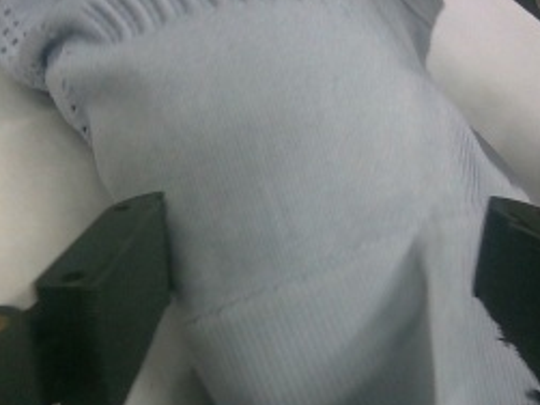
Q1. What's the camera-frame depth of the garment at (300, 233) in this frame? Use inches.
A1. About 3.7 in.

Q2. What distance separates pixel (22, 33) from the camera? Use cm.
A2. About 12.8 cm.

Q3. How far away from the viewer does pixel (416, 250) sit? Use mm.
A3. About 102 mm.

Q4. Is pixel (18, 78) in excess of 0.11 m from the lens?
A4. Yes.

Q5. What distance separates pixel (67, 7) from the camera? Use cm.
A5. About 10.8 cm.

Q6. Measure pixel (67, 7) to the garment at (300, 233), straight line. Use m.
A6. About 0.074 m.

